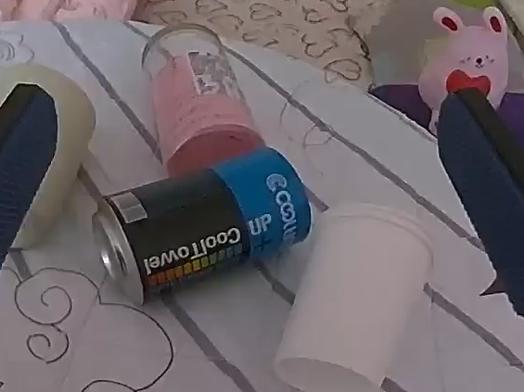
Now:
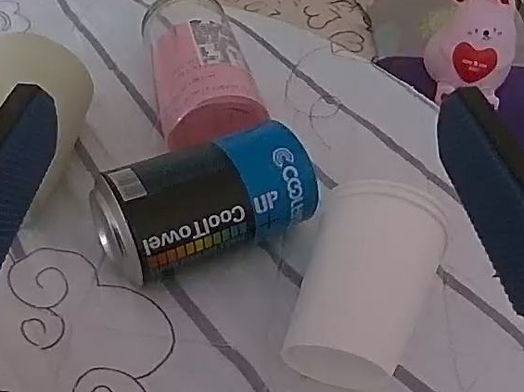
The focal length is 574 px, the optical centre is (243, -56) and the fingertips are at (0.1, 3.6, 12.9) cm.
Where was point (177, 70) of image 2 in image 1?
[176, 100]
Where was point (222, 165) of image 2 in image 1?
[218, 190]
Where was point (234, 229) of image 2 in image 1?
[229, 250]
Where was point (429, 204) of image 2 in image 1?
[416, 227]
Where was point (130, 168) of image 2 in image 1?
[131, 192]
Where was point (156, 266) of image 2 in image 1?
[155, 285]
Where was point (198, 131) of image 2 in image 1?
[195, 158]
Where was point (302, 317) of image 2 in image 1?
[294, 332]
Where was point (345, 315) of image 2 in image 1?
[335, 331]
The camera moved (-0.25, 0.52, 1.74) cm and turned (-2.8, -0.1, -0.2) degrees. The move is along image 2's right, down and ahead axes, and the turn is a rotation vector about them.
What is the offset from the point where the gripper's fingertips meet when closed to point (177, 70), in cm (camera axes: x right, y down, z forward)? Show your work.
In image 1: (176, 100)
Lens distortion: small
Corrected for the turn = (176, 100) rotated by (2.8, 0.1, 0.2) degrees = (177, 70)
Disparity in x = 177 - 177 = 0 px, too small to triangulate
Estimated depth ≈ 35.5 cm
Right of the camera ≈ -4.2 cm
Down from the camera ≈ 8.0 cm
From the fingertips = (right, down, depth) - fingertips = (-4.2, 8.0, 35.5) - (0.1, 3.6, 12.9) = (-4.3, 4.4, 22.6) cm
Between the fingers? no
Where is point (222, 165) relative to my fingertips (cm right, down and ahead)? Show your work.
In image 1: (218, 190)
Lens distortion: too large to triangulate
Estimated depth ≈ 27.4 cm
Right of the camera ≈ -1.1 cm
Down from the camera ≈ 11.1 cm
From the fingertips = (right, down, depth) - fingertips = (-1.1, 11.1, 27.4) - (0.1, 3.6, 12.9) = (-1.2, 7.5, 14.5) cm
Between the fingers? no
